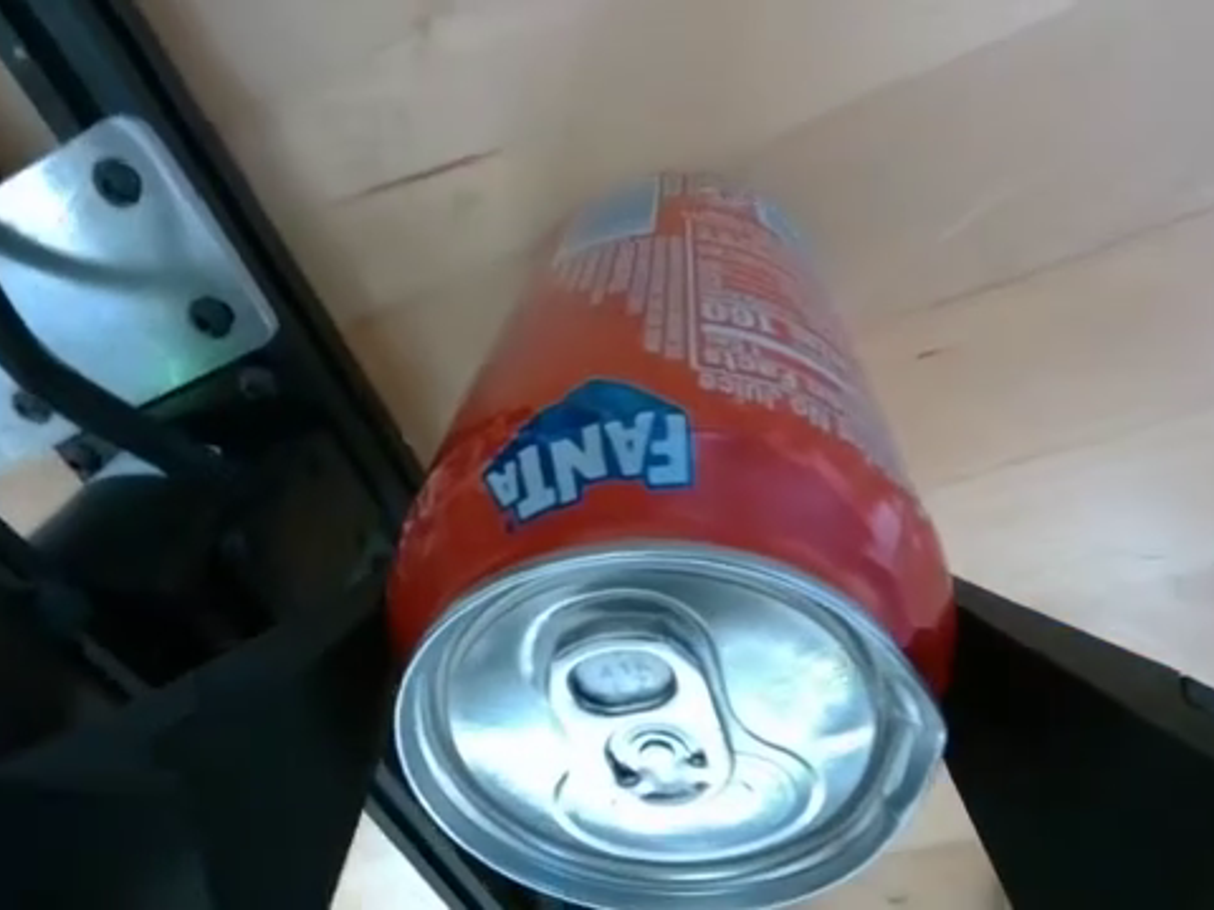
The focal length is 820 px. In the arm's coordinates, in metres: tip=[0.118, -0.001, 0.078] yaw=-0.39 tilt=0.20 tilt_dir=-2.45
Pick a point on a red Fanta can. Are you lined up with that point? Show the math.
Red Fanta can: at (666, 509)
Spot straight below the gripper: (646, 606)
Error right in the picture ≈ 0.001 m
Error up in the picture ≈ 0.029 m
Picture right, in the arm's axes = (cos(yaw), sin(yaw)) = (cos(-0.39), sin(-0.39)) = (0.925, -0.380)
Picture up, in the arm's axes = (-sin(yaw), cos(yaw)) = (0.380, 0.925)
Move = error right · picture right + error up · picture up = 0.001 · (0.925, -0.380) + 0.029 · (0.380, 0.925) = (0.012, 0.026) m
Target = tip + move = (0.118, -0.001) + (0.012, 0.026) = (0.130, 0.025) m
Distance to move = √(0.012² + 0.026²) = 0.029 m
Lined up (within 0.02 m)? 0.029 ≥ 0.02, so no
